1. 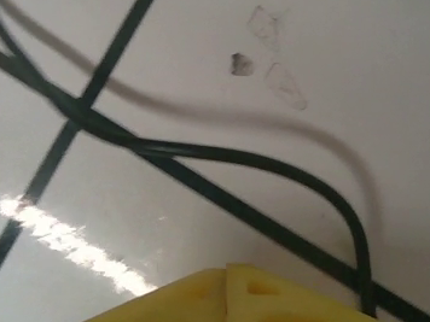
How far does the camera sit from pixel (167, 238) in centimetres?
approx. 10.5 cm
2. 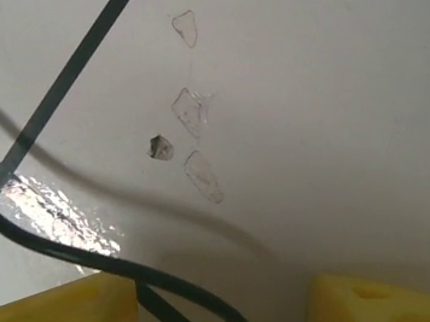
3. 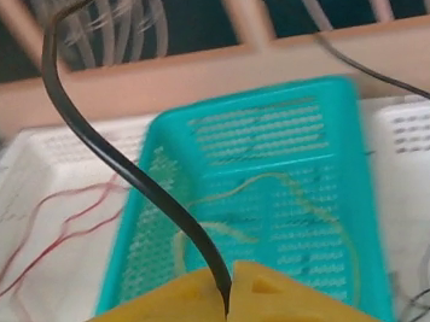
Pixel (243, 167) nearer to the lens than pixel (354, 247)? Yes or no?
no
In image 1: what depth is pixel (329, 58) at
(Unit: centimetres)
approx. 9.8 cm
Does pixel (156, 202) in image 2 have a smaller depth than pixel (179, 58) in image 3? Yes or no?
yes
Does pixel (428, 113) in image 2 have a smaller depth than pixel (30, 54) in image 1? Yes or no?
yes
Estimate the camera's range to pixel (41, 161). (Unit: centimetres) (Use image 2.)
approx. 10.5 cm
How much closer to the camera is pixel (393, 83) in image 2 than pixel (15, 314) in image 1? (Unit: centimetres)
2.2 cm
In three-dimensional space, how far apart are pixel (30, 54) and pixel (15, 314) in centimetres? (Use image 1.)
approx. 5.9 cm
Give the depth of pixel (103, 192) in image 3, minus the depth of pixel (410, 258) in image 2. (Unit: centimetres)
62.8 cm
